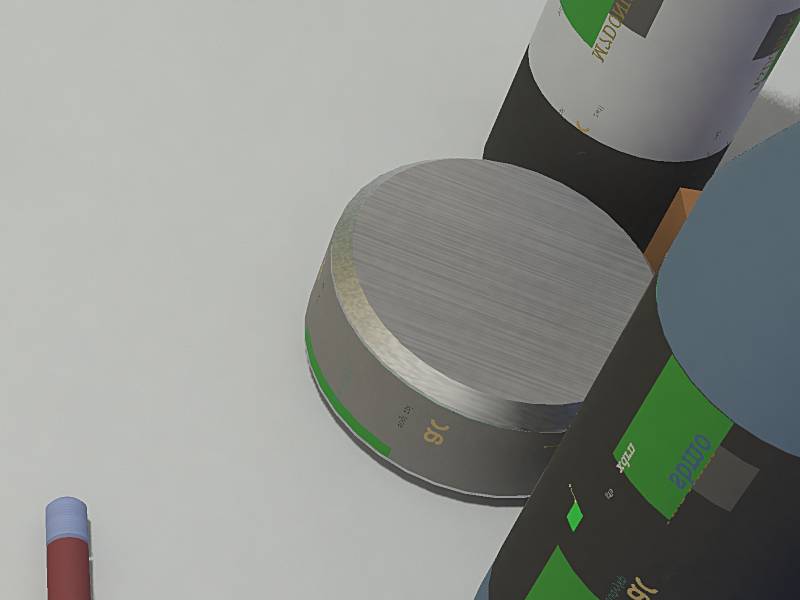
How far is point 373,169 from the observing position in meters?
0.512

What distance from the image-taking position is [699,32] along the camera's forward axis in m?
0.453

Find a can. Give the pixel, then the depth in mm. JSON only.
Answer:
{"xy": [468, 318], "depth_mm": 436}

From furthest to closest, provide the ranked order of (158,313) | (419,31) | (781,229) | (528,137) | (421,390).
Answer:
(419,31) → (528,137) → (158,313) → (421,390) → (781,229)

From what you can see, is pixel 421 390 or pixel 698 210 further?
pixel 421 390

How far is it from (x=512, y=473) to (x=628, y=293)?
54 mm

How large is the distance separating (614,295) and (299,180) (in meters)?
0.096

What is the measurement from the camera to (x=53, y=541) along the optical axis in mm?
399

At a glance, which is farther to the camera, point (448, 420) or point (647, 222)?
point (647, 222)

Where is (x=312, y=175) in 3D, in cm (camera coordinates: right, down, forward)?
(-2.3, -3.3, 50.4)

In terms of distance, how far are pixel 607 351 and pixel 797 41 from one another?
206 millimetres

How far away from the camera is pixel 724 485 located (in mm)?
336

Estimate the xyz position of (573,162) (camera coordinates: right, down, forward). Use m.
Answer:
(0.045, -0.036, 0.491)

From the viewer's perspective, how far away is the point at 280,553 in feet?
1.384

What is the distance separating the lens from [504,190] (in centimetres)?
46.8

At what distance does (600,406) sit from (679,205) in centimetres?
12.8

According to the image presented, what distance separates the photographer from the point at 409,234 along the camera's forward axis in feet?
1.472

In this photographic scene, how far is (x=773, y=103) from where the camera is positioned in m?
0.581
